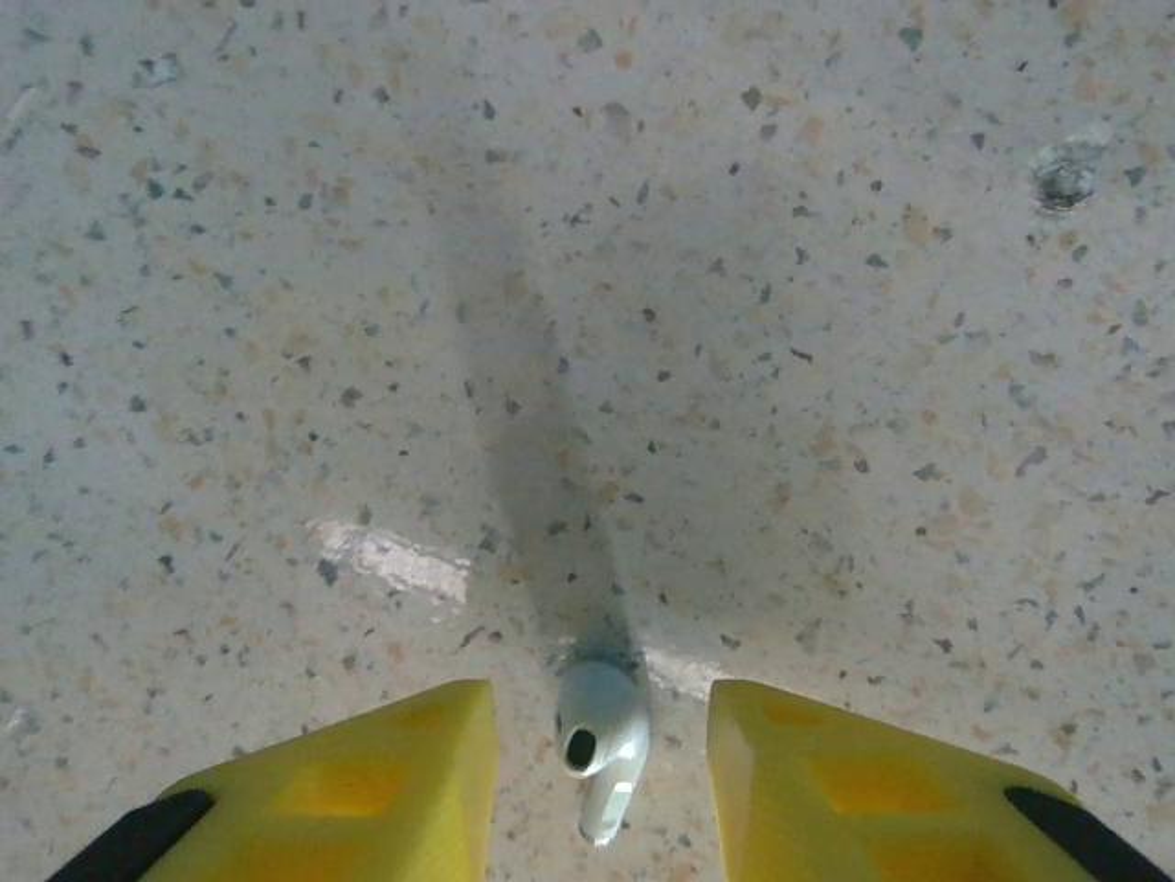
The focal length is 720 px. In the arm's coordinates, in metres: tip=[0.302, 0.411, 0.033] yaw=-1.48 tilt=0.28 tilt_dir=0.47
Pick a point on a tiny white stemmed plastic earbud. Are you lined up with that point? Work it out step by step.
Tiny white stemmed plastic earbud: pixel (601, 735)
Where the gripper would land: (610, 661)
Offset right in the picture ~ -0.001 m
Offset up in the picture ~ -0.007 m
Picture right, in the arm's axes = (cos(yaw), sin(yaw)) = (cos(-1.48), sin(-1.48)) = (0.091, -0.996)
Picture up, in the arm's axes = (-sin(yaw), cos(yaw)) = (0.996, 0.091)
Move = offset right * picture right + offset up * picture up = -0.001 * (0.091, -0.996) + (-0.007) * (0.996, 0.091) = (-0.007, 0.000) m
New position = tip + move = (0.302, 0.411) + (-0.007, 0.000) = (0.295, 0.411) m
Length of the move = sqrt((-0.007)**2 + 0.000**2) = 0.007 m
Lined up (within 0.02 m)? 0.007 < 0.02, so yes
